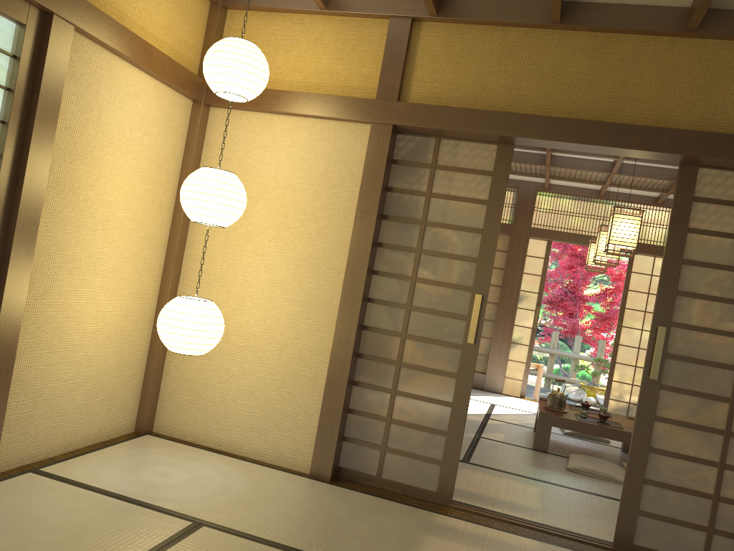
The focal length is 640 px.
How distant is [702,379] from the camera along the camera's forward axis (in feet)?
11.6

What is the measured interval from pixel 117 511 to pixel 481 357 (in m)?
6.67

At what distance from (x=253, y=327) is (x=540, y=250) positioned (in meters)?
5.84

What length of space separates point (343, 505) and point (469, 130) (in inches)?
89.3

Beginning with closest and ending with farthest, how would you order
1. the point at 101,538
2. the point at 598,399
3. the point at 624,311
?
the point at 101,538, the point at 624,311, the point at 598,399

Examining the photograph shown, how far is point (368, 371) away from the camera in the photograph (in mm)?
4056

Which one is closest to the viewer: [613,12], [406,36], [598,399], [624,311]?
[613,12]

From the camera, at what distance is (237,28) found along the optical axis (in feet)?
14.0

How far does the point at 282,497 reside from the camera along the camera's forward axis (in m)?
3.48

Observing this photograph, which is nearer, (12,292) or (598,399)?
(12,292)

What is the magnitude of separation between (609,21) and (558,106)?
53 cm

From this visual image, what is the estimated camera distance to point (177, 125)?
4108 mm

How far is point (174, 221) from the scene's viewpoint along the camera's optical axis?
166 inches

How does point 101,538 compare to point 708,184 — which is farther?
point 708,184

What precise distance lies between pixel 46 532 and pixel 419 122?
2.85m

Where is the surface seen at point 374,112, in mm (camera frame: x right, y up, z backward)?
(46, 1007, -3924)

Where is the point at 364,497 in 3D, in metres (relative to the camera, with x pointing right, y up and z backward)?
(-0.01, -1.30, -3.71)

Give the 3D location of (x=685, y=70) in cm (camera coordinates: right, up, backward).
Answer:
(177, 114, -353)

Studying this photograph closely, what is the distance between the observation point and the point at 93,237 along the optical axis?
3533mm

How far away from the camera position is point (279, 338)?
4087 mm

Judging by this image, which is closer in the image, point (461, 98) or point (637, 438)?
point (637, 438)

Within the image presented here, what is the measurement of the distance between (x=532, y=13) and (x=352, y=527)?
9.93 feet

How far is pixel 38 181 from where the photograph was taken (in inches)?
119
